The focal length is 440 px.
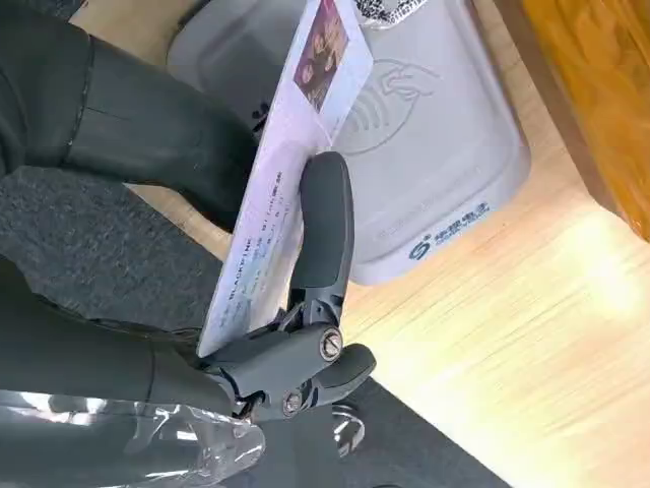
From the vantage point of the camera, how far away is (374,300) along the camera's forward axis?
0.229 meters

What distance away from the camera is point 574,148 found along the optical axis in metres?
0.203

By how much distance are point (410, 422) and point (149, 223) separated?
1.225 m

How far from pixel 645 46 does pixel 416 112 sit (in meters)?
0.059

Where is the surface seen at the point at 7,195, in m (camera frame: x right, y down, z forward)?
(-0.639, -0.098, 0.824)

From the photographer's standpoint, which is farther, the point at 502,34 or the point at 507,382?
the point at 507,382

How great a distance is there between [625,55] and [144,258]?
99.8 cm

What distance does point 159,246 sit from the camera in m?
0.980

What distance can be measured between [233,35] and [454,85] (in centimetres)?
7.2

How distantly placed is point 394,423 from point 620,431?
1355 millimetres

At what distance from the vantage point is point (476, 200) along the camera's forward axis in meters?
0.176

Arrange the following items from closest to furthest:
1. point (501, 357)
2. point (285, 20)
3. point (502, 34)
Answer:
point (285, 20) → point (502, 34) → point (501, 357)

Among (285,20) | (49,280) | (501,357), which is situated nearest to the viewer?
(285,20)

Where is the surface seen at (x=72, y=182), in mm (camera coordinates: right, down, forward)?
(-513, -125, 846)

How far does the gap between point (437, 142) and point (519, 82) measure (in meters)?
0.058

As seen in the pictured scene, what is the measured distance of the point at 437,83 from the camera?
14.4 centimetres

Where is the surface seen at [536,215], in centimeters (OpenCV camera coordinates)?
(10.4, -1.4, 22.6)

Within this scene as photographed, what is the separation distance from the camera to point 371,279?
0.183 m

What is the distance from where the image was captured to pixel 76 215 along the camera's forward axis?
88.5 cm

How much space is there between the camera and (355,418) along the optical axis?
1520 mm

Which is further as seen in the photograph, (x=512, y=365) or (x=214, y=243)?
(x=512, y=365)

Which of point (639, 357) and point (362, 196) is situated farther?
point (639, 357)

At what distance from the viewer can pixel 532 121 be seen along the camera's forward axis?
0.197m
